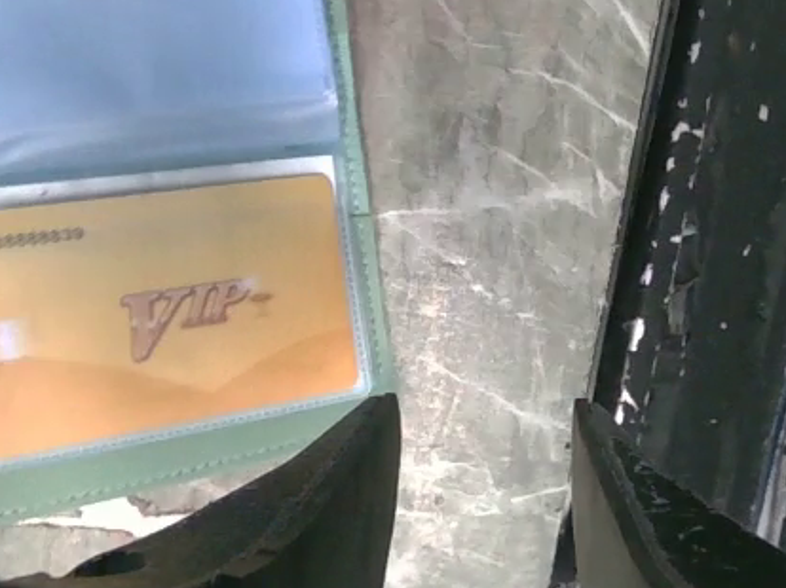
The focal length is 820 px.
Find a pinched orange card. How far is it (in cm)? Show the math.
Pixel: (149, 315)
Endpoints: (123, 196), (164, 427)
Span in the image = √((164 - 123)² + (427 - 196)²) = 235 px
Real span ≈ 5.5 cm
Distance from the camera = focal length · real span / span in the image = 820 · 5.5 / 235 = 19.2 cm
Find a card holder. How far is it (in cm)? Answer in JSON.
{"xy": [92, 61], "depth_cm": 17.4}
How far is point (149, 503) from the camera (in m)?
0.207
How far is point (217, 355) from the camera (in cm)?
19.7
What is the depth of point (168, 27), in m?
0.179
